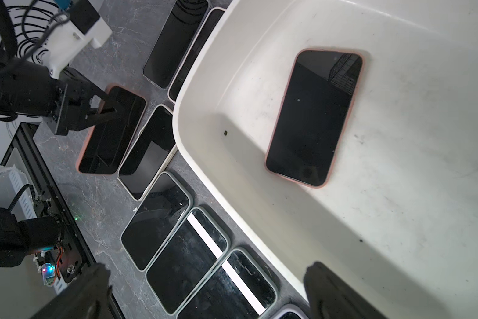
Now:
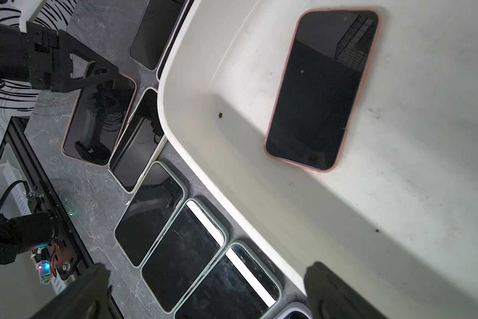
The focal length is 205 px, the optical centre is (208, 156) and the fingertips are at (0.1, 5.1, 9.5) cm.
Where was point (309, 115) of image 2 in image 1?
[304, 137]
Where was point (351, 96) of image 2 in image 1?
[339, 123]
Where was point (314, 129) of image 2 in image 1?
[308, 149]
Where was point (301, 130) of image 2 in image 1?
[297, 149]
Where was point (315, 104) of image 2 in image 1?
[309, 128]
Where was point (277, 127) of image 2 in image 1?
[276, 146]
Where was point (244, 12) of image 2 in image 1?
[250, 45]
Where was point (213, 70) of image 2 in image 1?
[221, 93]
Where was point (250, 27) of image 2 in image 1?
[254, 58]
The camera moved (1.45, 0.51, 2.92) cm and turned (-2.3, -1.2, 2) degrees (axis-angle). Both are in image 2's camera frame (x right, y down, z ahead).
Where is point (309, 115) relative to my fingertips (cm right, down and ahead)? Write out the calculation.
Same point in image 1: (304, 137)
Lens distortion: small, but non-square pixels can throw off triangulation
Estimated depth ≈ 21.4 cm
Right of the camera ≈ 10.6 cm
Down from the camera ≈ -4.0 cm
Offset = (right, down, depth) - fingertips = (10.6, -4.0, 21.4) - (0.1, 5.1, 9.5) = (10.5, -9.1, 11.9) cm
Between the fingers? no
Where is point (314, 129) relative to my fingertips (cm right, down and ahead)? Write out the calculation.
Same point in image 1: (308, 149)
Lens distortion: small
With the camera's turn undone = (308, 149) rotated by (2.3, 1.2, -2) degrees = (313, 137)
Parallax in y = 137 - 129 = 8 px, too small to triangulate
Estimated depth ≈ 21.2 cm
Right of the camera ≈ 11.0 cm
Down from the camera ≈ -2.6 cm
Offset = (right, down, depth) - fingertips = (11.0, -2.6, 21.2) - (0.1, 5.1, 9.5) = (10.9, -7.7, 11.7) cm
Between the fingers? no
